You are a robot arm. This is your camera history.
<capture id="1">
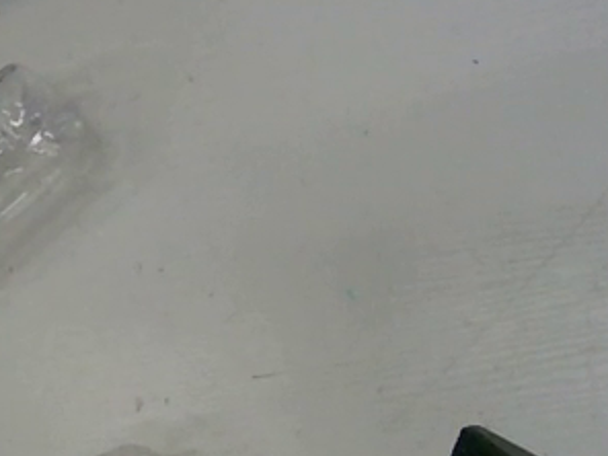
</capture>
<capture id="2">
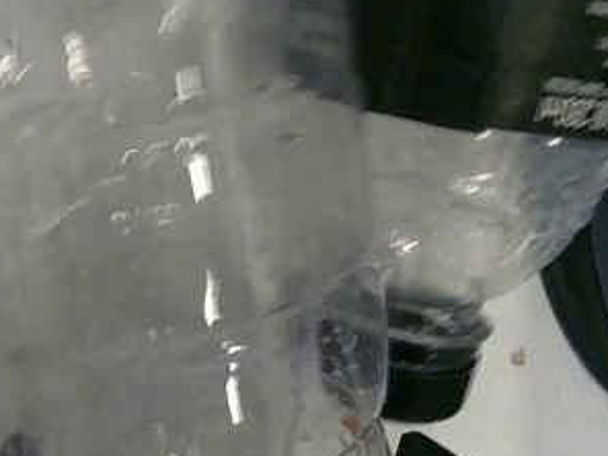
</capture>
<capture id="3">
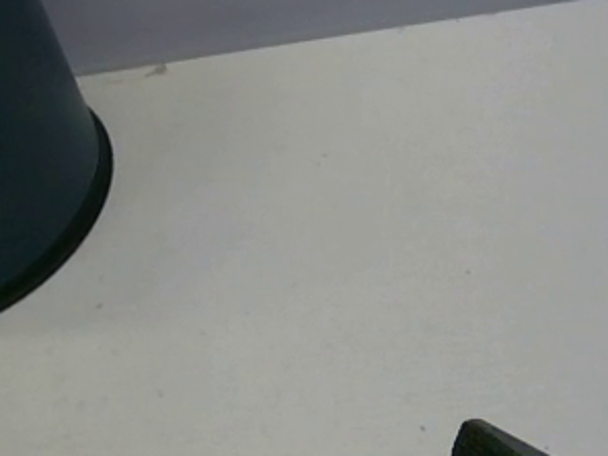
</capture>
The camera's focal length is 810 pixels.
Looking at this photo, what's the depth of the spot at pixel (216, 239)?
about 46.7 cm
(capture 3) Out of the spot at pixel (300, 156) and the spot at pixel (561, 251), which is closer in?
the spot at pixel (561, 251)
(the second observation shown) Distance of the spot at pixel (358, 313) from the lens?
about 13.8 cm
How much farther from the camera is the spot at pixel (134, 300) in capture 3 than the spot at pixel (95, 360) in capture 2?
31.6 cm
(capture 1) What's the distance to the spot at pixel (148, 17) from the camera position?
about 40.8 cm
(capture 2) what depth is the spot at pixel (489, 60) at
about 11.7 cm
